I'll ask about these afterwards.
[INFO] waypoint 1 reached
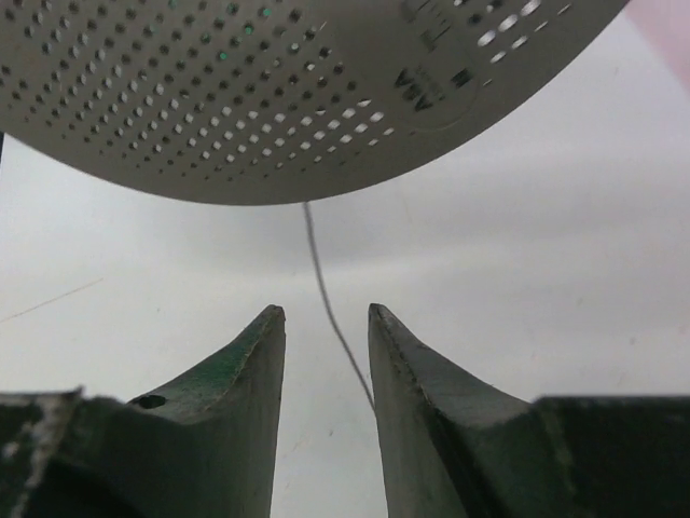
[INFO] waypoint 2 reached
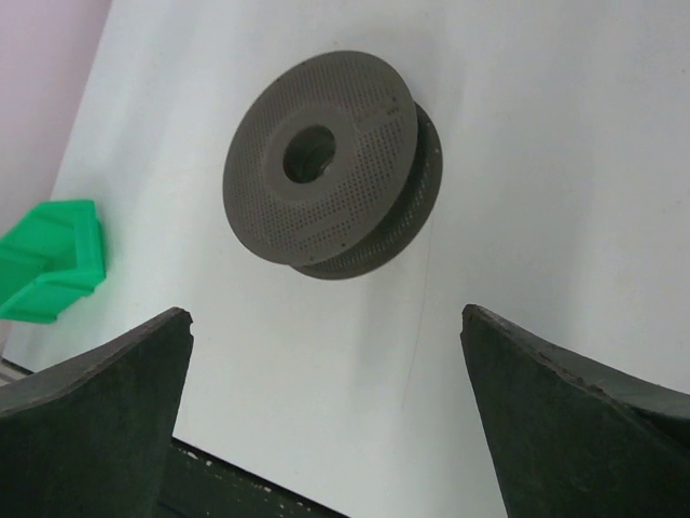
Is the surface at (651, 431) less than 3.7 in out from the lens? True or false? True.
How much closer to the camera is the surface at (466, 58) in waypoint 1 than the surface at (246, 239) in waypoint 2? 12.7 in.
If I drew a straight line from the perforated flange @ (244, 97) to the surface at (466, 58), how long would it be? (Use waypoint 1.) About 1.9 in.
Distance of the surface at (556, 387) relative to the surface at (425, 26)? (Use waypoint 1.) About 12.2 in.
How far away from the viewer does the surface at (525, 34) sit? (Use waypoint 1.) About 3.7 in.
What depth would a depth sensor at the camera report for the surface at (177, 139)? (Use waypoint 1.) About 4.5 in.
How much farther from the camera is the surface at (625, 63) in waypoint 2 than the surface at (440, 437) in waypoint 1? 11.8 in.
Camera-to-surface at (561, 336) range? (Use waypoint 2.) About 13.1 in.
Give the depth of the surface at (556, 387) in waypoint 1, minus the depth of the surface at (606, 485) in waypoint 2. 10.3 in.
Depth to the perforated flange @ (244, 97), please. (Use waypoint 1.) About 4.1 in.
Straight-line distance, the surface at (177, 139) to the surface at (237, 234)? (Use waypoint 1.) About 9.4 in.
